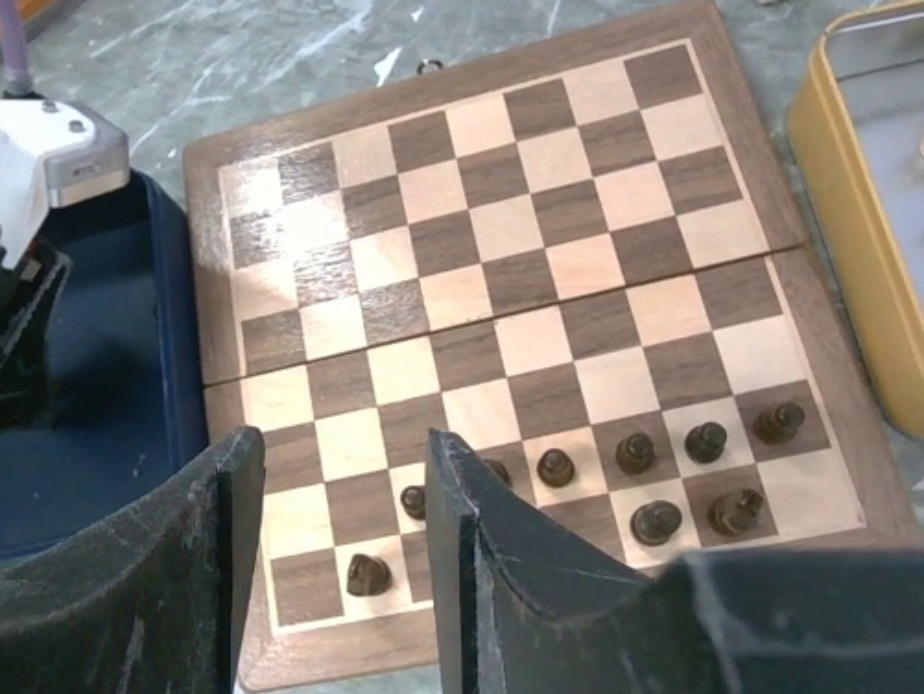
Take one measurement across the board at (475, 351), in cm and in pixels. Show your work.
Actual span ≈ 28.5 cm
Endpoints: (209, 416), (813, 269)
Span in pixels = √((813 - 209)² + (416 - 269)²) = 622 px
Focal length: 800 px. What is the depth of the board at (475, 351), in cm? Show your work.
Depth = focal length × actual span / span in pixels = 800 × 28.5 / 622 = 36.7 cm
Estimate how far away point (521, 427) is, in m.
0.358
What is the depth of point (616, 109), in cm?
39.3
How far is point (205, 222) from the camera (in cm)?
42.6
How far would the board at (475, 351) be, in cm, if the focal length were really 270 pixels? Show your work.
Depth = focal length × actual span / span in pixels = 270 × 28.5 / 622 = 12.4 cm
